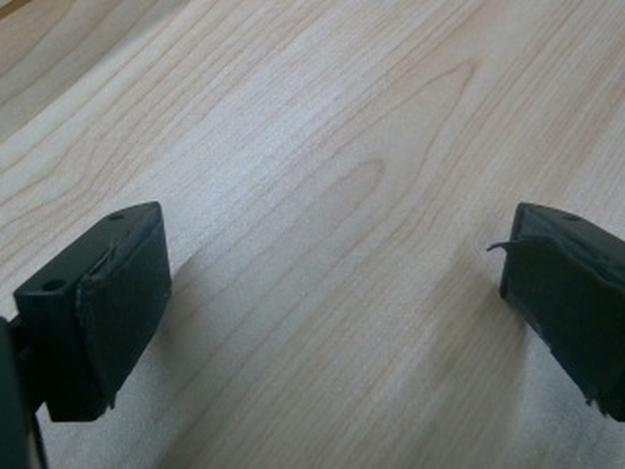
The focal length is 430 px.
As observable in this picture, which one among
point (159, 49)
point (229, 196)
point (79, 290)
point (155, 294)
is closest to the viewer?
point (79, 290)

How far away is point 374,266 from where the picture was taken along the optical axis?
104 millimetres

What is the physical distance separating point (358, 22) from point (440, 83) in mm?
35

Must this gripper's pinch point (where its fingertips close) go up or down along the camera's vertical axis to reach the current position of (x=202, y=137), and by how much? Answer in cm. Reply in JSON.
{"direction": "up", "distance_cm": 2.9}

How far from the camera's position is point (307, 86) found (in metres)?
0.127

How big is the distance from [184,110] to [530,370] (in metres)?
0.112

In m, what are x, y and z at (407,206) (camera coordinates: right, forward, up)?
(0.025, 0.111, 0.007)

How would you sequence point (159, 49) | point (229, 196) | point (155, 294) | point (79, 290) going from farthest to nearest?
1. point (159, 49)
2. point (229, 196)
3. point (155, 294)
4. point (79, 290)

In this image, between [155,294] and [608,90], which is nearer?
[155,294]

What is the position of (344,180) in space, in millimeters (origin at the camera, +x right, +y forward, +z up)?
(9, 114, 14)

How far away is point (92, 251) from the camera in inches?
2.75

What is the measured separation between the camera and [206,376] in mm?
93

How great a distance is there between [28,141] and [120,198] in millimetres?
34

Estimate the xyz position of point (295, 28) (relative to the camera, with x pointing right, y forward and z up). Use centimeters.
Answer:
(-0.5, 13.8, 6.7)

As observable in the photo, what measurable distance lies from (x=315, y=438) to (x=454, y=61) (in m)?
0.115

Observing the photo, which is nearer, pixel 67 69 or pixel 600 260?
pixel 600 260

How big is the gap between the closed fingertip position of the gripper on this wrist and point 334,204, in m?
0.010

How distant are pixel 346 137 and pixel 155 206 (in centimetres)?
5.7

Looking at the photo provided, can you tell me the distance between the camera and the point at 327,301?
0.100 meters

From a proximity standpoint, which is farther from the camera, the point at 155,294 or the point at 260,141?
the point at 260,141

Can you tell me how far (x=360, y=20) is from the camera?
0.459ft

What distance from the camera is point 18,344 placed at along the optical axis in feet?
0.205

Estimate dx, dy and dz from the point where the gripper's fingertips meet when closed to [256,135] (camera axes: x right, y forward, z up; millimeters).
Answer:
(-24, 8, 30)

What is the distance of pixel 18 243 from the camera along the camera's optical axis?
10.4 cm

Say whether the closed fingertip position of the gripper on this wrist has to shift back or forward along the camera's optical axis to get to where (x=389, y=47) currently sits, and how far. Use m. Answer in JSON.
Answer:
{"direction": "forward", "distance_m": 0.023}

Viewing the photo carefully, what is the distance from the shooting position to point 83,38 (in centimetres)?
13.4

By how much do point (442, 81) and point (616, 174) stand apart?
55 millimetres
